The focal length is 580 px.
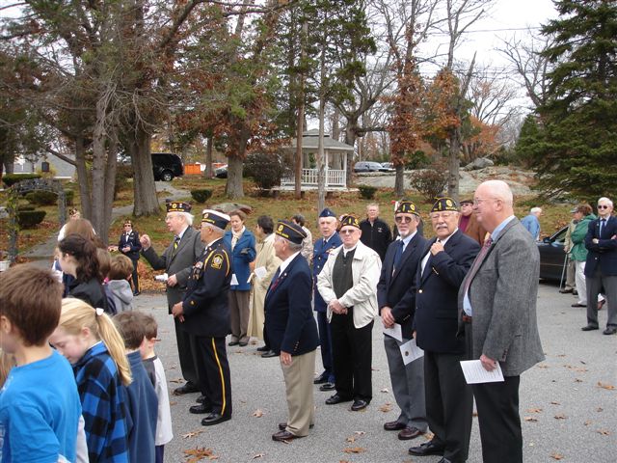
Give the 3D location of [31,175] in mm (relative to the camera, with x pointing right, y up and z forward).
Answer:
(-19248, 3917, 39938)

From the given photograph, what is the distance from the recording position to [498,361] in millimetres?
3574

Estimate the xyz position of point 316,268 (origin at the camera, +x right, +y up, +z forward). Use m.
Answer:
(0.11, -0.48, 7.38)

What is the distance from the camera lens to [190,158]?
76.2 meters

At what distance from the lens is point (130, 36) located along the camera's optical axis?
15.3 metres

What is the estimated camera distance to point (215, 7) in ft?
54.6

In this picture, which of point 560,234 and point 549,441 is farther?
point 560,234

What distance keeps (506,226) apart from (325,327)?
3.58 meters

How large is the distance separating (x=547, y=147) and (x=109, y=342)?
20.4 metres

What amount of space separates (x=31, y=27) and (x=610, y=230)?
14510 mm

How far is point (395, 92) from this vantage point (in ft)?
107

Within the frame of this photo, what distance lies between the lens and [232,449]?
195 inches

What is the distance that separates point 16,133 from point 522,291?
15.8m

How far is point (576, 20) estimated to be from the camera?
20.7m

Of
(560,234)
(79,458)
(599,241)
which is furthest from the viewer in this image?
(560,234)

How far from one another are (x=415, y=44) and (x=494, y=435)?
102ft

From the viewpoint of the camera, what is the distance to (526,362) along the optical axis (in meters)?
3.59

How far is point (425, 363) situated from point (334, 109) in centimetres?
4652

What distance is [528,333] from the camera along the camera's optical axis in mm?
3609

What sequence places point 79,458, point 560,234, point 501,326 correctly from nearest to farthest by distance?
point 79,458, point 501,326, point 560,234

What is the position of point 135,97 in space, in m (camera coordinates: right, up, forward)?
(-4.39, 3.38, 14.58)

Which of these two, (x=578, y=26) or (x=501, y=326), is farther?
(x=578, y=26)

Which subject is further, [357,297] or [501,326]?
[357,297]
